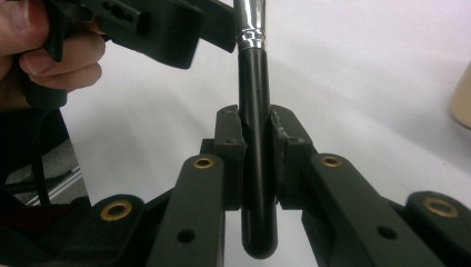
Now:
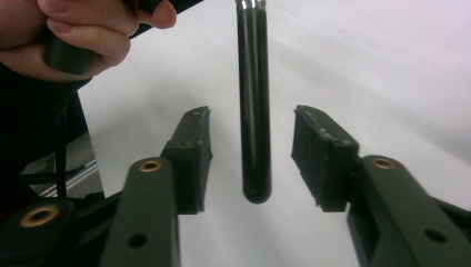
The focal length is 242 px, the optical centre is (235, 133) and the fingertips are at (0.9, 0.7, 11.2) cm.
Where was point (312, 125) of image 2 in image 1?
[275, 123]
